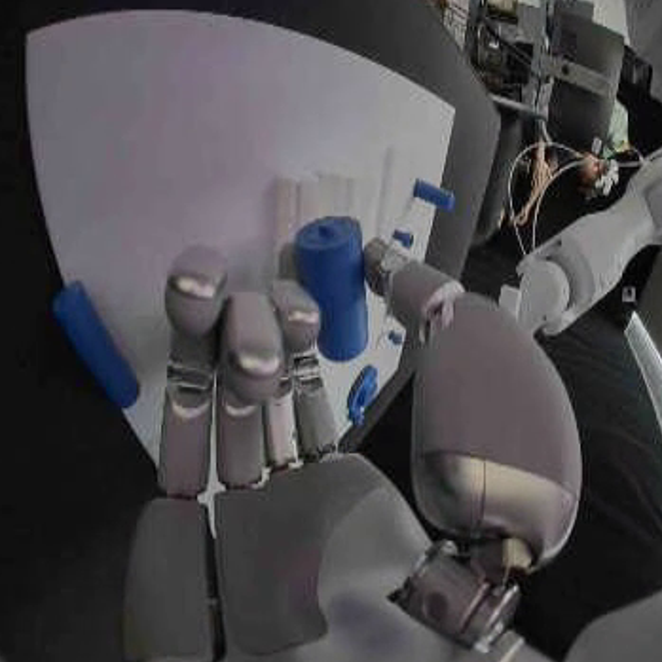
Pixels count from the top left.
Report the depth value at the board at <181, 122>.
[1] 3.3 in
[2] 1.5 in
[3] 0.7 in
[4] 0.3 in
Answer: 1
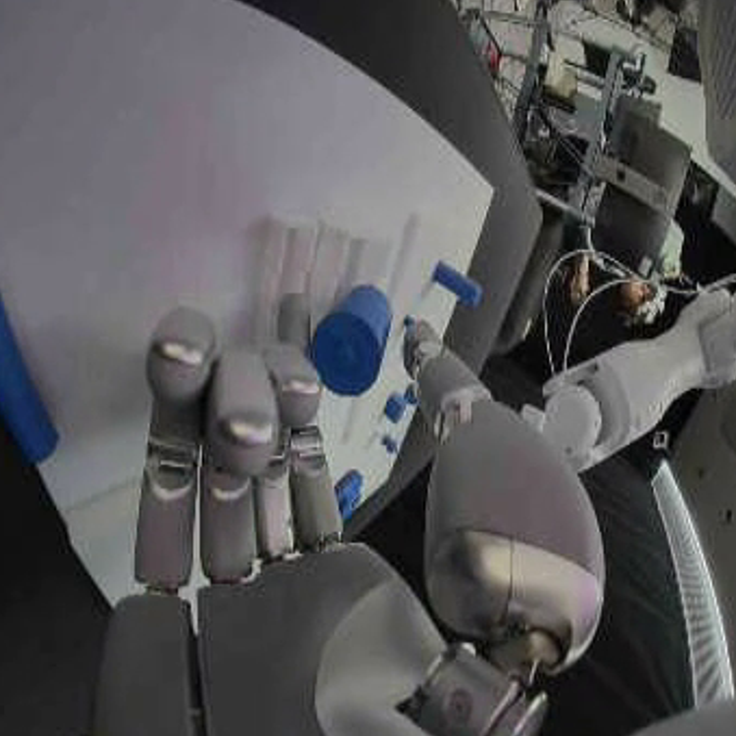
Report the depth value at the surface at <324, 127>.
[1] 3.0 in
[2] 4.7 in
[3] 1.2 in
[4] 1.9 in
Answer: 2
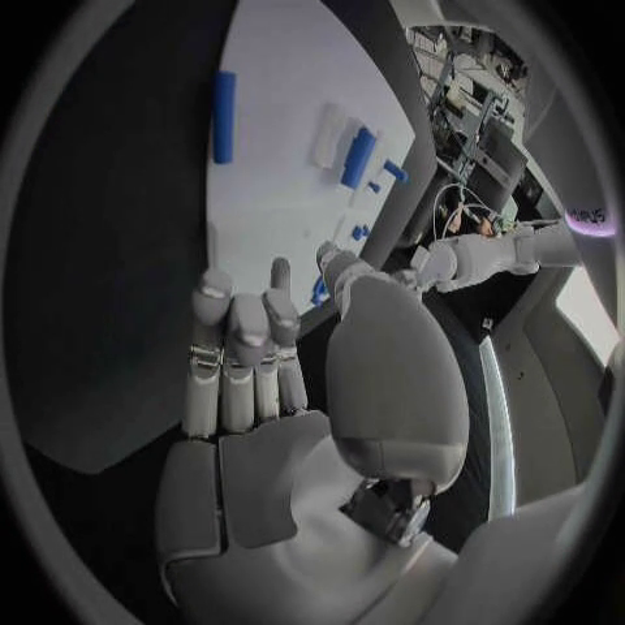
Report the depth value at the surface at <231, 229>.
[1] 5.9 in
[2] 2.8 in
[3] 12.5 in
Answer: 1
